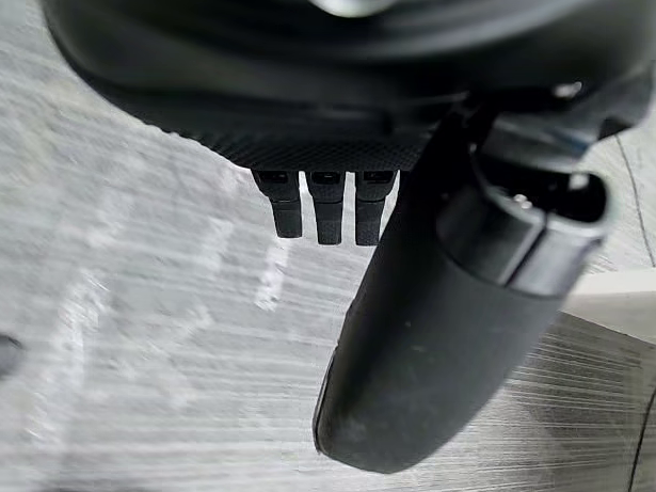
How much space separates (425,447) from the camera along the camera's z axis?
0.226 ft

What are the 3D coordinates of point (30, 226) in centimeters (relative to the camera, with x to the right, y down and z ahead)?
(-41.7, -2.6, 47.5)

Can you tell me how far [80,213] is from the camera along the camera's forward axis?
50.8 centimetres

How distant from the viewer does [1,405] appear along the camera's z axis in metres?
0.440

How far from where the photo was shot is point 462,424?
0.064 m

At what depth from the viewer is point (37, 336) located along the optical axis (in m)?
0.467

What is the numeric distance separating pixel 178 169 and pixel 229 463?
523 mm

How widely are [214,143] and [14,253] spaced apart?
56.6cm

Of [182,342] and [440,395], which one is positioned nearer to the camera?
[440,395]

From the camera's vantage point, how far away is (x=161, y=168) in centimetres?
56.4

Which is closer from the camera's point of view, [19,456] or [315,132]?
[315,132]

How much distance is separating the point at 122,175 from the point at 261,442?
20.44 inches

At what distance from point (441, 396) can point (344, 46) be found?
0.197ft

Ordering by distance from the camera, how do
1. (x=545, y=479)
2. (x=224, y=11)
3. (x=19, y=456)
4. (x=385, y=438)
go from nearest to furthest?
(x=224, y=11) < (x=385, y=438) < (x=19, y=456) < (x=545, y=479)

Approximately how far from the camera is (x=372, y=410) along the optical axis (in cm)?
6.6

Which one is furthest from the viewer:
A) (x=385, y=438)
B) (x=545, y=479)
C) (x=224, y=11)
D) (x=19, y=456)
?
(x=545, y=479)

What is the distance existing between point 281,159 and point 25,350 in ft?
1.898

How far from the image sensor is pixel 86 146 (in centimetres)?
51.9

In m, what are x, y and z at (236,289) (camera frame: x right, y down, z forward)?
(-0.168, 0.081, 0.598)

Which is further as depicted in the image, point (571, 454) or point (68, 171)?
point (571, 454)

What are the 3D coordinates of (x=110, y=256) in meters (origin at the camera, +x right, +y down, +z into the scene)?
(-0.337, 0.017, 0.521)

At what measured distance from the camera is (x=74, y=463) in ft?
1.536

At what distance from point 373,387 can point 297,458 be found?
66.9 centimetres
